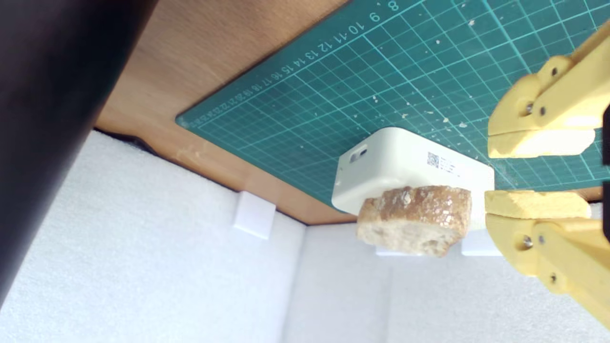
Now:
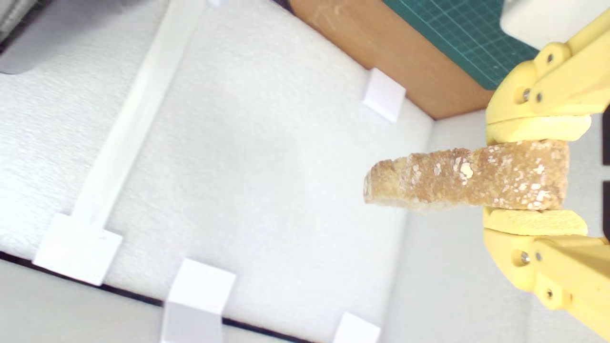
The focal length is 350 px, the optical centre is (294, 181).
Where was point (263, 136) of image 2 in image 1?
[120, 289]
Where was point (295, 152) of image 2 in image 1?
[159, 297]
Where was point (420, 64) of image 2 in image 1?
[283, 192]
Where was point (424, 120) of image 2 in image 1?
[296, 227]
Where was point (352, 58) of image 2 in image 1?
[221, 184]
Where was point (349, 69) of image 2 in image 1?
[217, 198]
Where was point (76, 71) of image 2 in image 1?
out of view
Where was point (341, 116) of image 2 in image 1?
[211, 246]
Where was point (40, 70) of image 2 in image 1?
out of view
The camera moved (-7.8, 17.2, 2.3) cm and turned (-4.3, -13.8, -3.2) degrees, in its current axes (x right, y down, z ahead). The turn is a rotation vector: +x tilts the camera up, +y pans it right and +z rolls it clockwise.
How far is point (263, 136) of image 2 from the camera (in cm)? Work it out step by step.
Same point in image 1: (120, 289)
Lens distortion: small
With the camera's turn undone = (120, 289) rotated by (4.3, 13.8, 3.2) degrees = (213, 246)
Disparity in y = 246 - 136 = 110 px
Pixels from centre = 246 - 181 = 65 px
Depth = (focal length * move down - pixels from centre * move ahead) / disparity = (350 * 17.2 - 65 * 2.3) / 110 = (6020 - 149.5) / 110 = 5870.5 / 110 = 53.4 cm
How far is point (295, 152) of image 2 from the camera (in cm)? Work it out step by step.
Same point in image 1: (159, 297)
Lens distortion: small
With the camera's turn undone = (159, 297) rotated by (4.3, 13.8, 3.2) degrees = (246, 258)
Disparity in y = 258 - 152 = 106 px
Pixels from centre = 258 - 181 = 77 px
Depth = (focal length * move down - pixels from centre * move ahead) / disparity = (350 * 17.2 - 77 * 2.3) / 106 = (6020 - 177.1) / 106 = 5842.9 / 106 = 55.1 cm
